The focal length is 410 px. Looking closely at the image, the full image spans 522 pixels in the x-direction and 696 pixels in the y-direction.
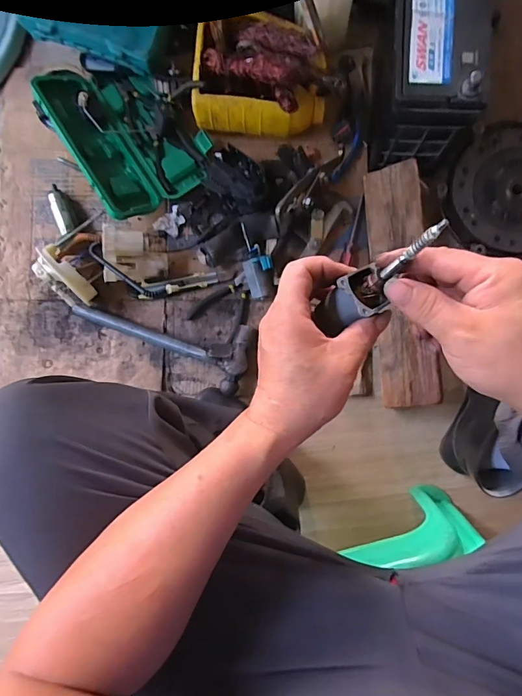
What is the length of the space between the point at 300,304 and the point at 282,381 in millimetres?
54

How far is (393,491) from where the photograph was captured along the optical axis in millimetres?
701

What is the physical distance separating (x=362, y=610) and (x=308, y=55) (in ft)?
2.442

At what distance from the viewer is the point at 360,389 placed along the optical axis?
700 millimetres

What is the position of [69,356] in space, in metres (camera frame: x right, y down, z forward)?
(-0.349, 0.016, 0.748)

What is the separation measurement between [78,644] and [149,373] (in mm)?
511

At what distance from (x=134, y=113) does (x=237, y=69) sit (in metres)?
0.224

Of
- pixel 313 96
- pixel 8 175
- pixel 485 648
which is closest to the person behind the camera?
pixel 485 648

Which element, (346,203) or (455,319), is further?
(346,203)

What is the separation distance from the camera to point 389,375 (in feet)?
2.211

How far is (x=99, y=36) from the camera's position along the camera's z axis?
0.701 metres

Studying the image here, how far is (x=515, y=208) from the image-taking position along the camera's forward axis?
0.699 metres

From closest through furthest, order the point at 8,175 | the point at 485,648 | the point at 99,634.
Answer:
the point at 99,634 → the point at 485,648 → the point at 8,175

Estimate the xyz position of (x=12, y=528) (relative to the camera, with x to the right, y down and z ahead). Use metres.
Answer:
(-0.198, 0.144, 0.328)

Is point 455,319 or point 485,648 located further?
point 485,648

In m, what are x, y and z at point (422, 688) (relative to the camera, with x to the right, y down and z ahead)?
(0.118, 0.248, 0.299)

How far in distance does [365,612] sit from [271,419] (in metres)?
0.196

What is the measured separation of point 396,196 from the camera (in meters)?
0.680

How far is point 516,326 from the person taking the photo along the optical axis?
23.9 centimetres

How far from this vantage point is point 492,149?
2.284 feet

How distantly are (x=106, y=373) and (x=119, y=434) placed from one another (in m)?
0.427

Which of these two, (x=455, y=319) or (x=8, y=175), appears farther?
(x=8, y=175)

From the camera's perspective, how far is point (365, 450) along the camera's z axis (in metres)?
0.713
